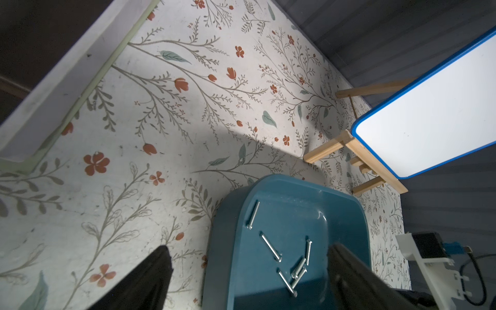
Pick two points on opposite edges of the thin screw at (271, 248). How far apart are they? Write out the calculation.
Actual size ≈ 4.1 cm
Opposite edges: (260, 236), (281, 260)
Apparent size = √((281 - 260)² + (260 - 236)²) = 32 px
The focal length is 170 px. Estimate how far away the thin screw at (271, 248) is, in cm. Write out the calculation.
Depth = focal length · actual size / apparent size = 170 · 4.1 / 32 = 21.8 cm
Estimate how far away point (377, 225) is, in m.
0.443
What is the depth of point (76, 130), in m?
0.131
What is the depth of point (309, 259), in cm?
25.9
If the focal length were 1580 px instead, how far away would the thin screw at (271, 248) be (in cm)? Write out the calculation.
Depth = focal length · actual size / apparent size = 1580 · 4.1 / 32 = 202.4 cm
